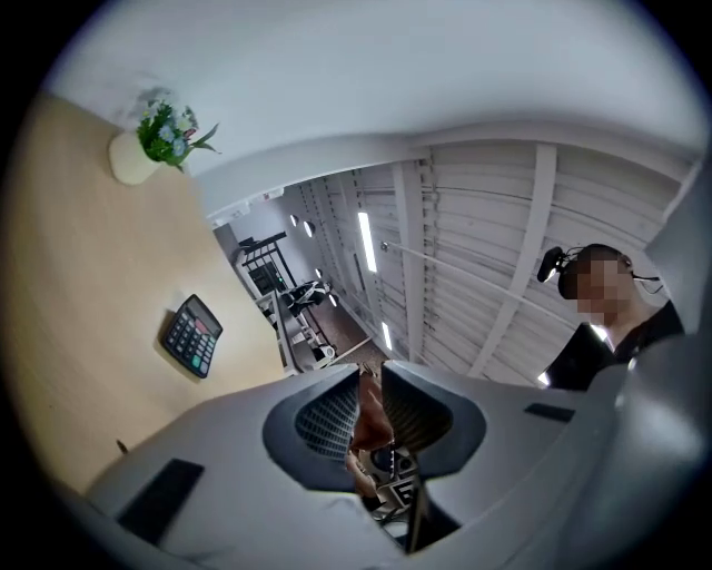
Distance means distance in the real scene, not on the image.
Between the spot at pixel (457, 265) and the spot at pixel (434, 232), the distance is 611 mm.
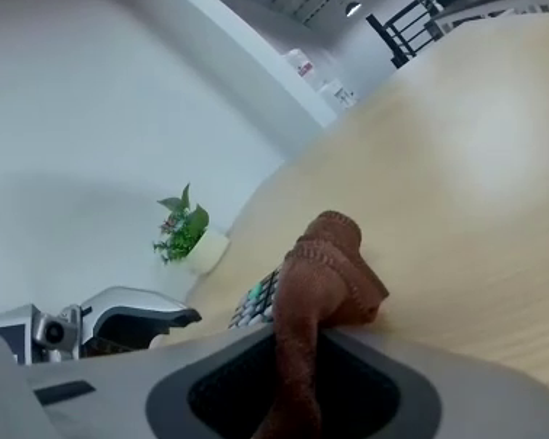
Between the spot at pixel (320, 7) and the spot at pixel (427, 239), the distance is 7027 mm.
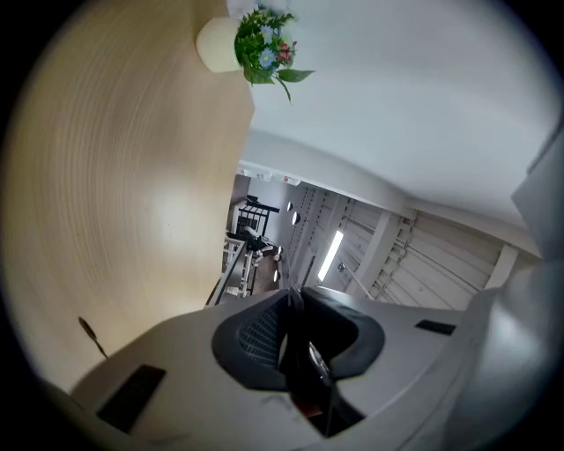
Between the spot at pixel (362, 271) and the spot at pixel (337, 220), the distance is 2024 mm.
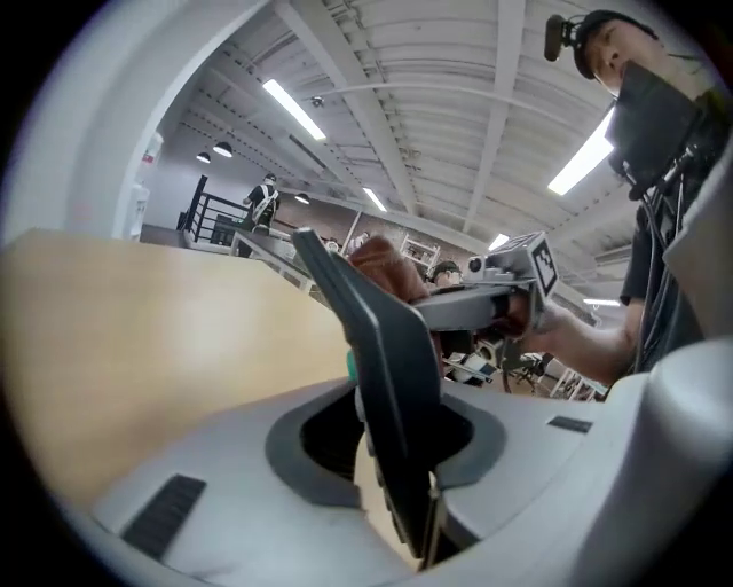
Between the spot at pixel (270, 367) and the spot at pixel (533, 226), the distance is 4345 mm.
